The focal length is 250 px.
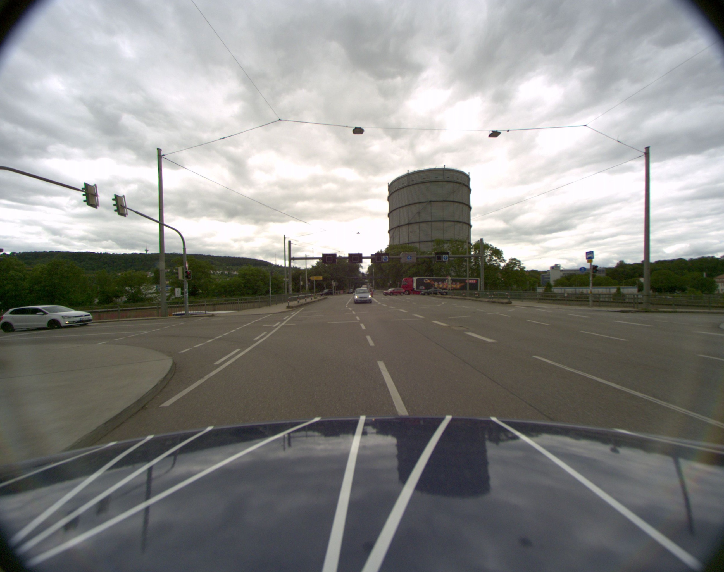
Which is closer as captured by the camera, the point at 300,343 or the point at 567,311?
the point at 300,343

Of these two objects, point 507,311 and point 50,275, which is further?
point 50,275

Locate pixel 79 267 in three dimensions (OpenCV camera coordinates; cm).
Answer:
(-6653, -490, 5965)

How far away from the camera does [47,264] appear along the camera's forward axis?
6304 cm

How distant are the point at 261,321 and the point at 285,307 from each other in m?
8.43

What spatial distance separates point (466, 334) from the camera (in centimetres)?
863

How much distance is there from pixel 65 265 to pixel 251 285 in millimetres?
39223

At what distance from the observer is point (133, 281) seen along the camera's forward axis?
194ft

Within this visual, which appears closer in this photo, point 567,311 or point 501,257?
point 567,311

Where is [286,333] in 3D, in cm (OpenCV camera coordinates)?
(-311, 179, 1027)

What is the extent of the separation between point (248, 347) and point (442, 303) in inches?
772

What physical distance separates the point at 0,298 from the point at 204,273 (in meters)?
40.1

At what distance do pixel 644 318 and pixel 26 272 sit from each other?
10699 centimetres

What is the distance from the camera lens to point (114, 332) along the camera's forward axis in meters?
12.5

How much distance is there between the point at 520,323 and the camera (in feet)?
37.0

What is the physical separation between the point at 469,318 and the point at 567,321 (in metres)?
4.23

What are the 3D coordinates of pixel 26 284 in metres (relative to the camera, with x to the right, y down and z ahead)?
(-76.92, -1.00, 58.13)

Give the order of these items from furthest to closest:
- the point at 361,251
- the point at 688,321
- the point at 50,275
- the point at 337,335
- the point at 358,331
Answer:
the point at 50,275
the point at 361,251
the point at 688,321
the point at 358,331
the point at 337,335

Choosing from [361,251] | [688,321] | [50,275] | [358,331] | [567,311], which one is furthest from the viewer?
[50,275]

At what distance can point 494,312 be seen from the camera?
16.0 meters

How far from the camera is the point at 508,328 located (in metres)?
9.87

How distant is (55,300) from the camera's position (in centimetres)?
5676

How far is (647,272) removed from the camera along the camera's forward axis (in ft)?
60.6
